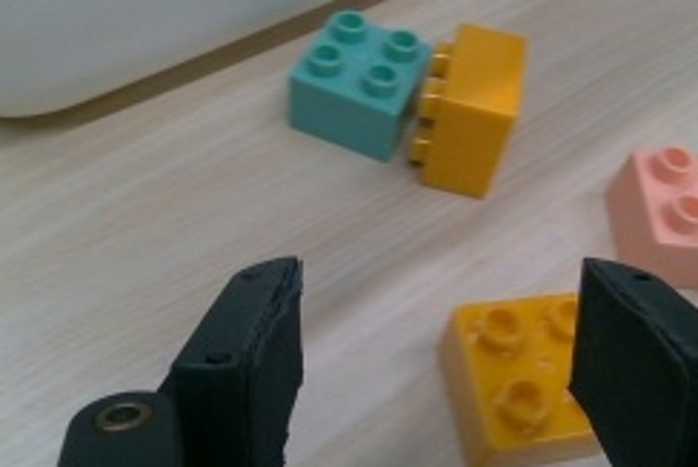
- Suppose a hand passes sideways just in front of the lens, blocking the square orange plastic brick at (690, 216) earlier than the teal brick at (361, 70). From which side, right or left, did it enter? Format: JSON
- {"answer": "right"}
- If someone said the square orange plastic brick at (690, 216) is to the right of the teal brick at (361, 70) in this photo, would they be wrong? Format: JSON
- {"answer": "no"}
